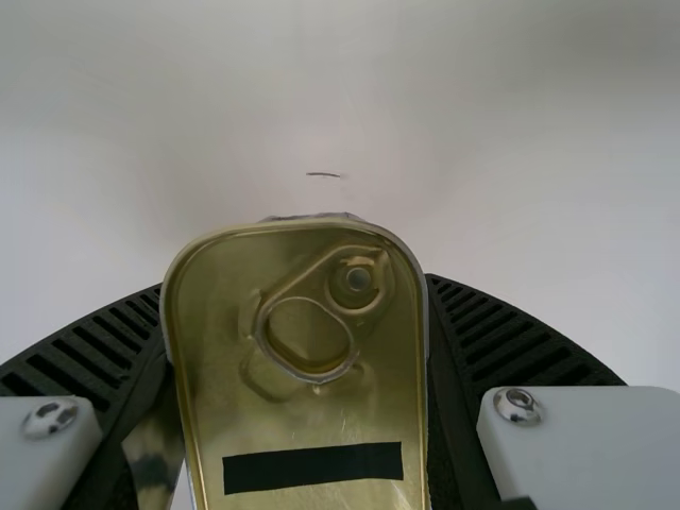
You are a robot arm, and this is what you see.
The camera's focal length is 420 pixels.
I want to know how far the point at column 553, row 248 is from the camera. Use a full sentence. The camera sees the point at column 553, row 248 at a depth of 28.3 cm.
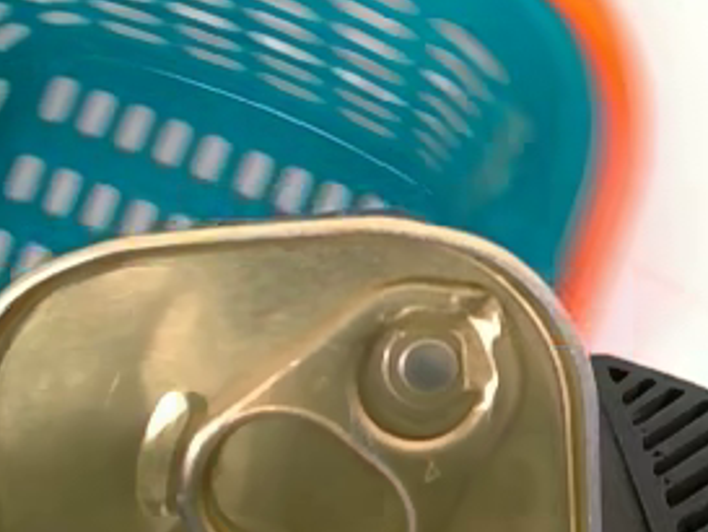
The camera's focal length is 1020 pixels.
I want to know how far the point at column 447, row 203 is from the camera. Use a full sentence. The camera sees the point at column 447, row 203 at a depth of 39.2 cm.
